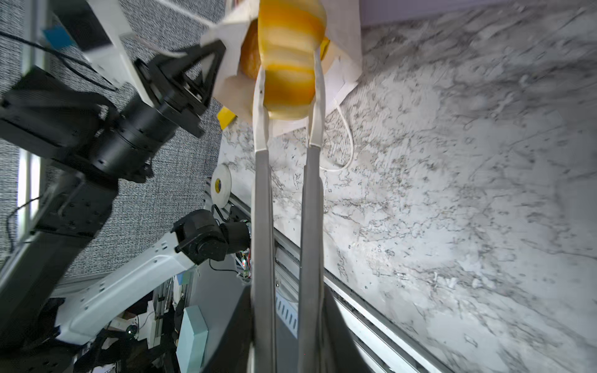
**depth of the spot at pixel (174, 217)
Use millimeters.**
684

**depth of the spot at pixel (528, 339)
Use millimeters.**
169

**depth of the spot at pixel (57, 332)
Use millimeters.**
314

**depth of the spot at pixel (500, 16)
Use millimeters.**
194

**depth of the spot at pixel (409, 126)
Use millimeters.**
247

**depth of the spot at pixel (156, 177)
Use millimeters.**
624

